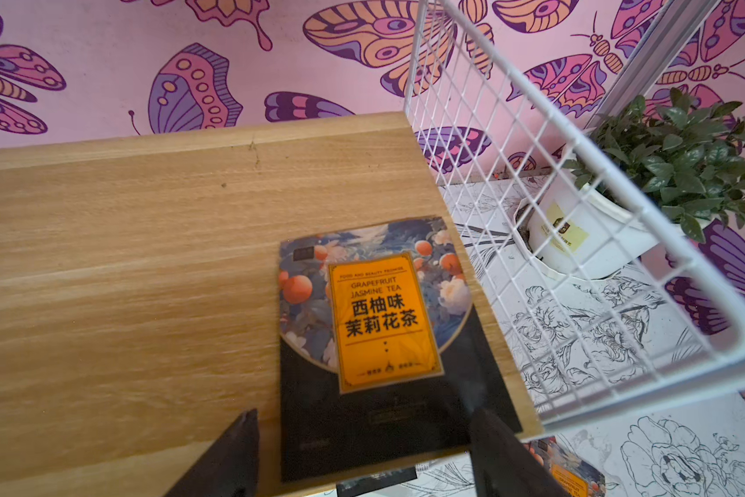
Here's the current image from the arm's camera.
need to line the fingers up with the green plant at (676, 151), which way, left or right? Right.
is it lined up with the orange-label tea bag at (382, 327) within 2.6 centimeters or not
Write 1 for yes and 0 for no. 1
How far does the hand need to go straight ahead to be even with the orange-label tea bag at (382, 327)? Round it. 3 centimeters.
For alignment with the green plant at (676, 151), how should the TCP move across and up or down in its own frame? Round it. Right by 31 centimeters; up by 5 centimeters.
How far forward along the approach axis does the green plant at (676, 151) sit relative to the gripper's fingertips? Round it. 26 centimeters.
